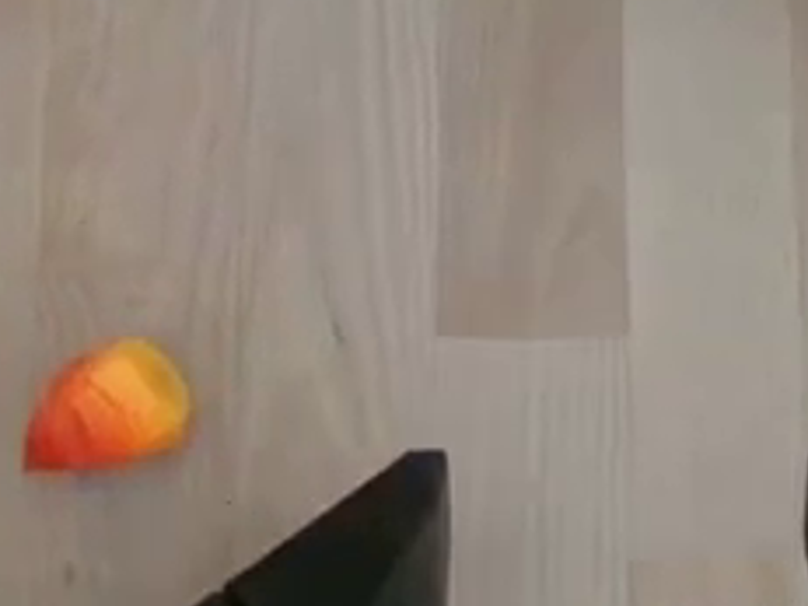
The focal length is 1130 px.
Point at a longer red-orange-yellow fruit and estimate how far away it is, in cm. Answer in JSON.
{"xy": [110, 418], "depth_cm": 24.0}
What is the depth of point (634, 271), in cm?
28.7
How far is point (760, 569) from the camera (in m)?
0.283
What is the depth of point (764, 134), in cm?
29.8
